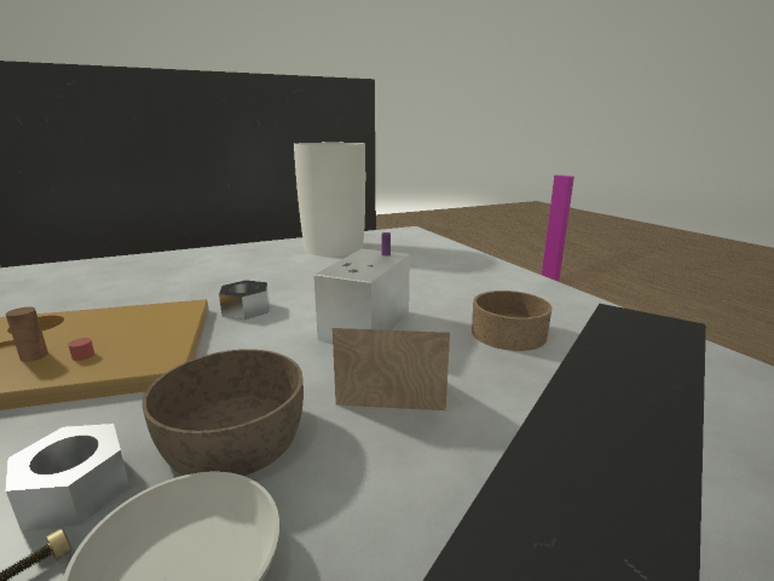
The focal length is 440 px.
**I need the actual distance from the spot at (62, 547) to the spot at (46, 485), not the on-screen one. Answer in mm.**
24mm

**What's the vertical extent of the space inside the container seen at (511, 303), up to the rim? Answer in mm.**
19mm

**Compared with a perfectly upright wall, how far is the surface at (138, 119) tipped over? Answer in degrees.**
0°

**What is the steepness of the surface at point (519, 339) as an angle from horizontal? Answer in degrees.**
89°

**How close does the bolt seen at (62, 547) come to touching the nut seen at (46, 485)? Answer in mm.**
8mm

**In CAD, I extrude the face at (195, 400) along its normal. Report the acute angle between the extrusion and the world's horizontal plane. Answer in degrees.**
16°

